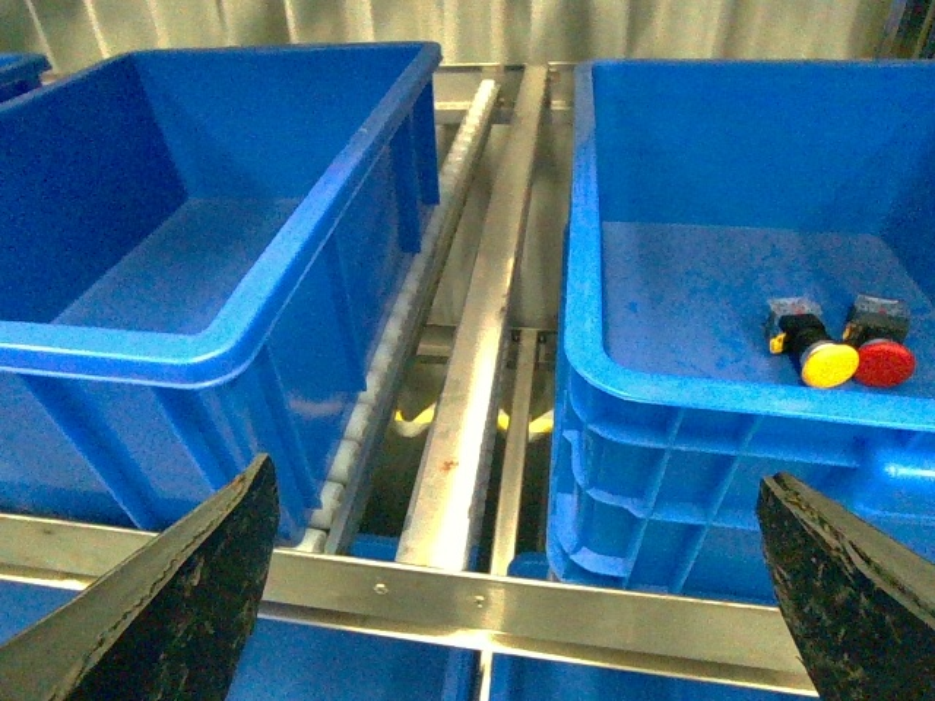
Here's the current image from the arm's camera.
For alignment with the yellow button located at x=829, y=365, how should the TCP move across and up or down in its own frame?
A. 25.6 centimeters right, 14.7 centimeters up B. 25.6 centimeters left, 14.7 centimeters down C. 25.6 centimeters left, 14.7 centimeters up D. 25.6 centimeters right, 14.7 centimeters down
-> D. 25.6 centimeters right, 14.7 centimeters down
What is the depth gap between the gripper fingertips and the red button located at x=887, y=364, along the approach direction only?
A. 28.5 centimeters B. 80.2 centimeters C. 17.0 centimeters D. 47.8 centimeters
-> A. 28.5 centimeters
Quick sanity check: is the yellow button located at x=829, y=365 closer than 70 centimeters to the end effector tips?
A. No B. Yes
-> B. Yes
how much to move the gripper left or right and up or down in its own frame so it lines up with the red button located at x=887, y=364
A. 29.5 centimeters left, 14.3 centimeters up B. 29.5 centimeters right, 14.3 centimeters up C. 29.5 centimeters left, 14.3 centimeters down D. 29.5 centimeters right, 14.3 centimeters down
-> D. 29.5 centimeters right, 14.3 centimeters down
